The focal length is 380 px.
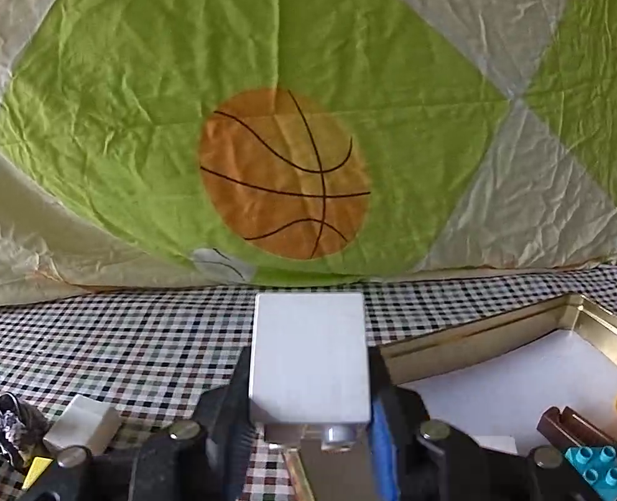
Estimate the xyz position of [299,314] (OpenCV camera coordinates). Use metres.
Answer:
(-0.003, 0.018, 0.106)

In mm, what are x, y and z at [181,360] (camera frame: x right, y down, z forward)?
(-108, 93, 303)

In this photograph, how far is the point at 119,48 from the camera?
273 mm

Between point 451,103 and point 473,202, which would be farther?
point 473,202

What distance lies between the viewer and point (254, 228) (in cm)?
35.0

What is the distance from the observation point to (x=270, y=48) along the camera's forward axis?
295 millimetres

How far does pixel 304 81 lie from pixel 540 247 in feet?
1.096

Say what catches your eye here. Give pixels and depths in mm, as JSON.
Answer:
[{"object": "gold tin tray", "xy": [608, 319], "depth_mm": 255}, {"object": "white box", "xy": [308, 356], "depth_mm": 99}, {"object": "basketball-print sheet", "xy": [285, 85], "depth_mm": 309}, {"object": "checked tablecloth", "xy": [71, 335], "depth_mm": 325}, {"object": "white block", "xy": [83, 422], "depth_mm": 200}]

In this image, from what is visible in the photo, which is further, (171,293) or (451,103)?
(171,293)

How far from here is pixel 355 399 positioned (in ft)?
0.300

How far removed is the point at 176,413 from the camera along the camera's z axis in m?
0.243

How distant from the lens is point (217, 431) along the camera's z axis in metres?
0.074

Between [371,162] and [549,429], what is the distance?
0.881 feet

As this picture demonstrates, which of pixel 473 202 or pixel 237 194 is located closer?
pixel 237 194

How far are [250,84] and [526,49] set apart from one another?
291mm

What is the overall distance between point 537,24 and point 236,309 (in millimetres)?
451

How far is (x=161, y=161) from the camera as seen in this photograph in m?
0.318

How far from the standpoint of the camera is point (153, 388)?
26.8cm
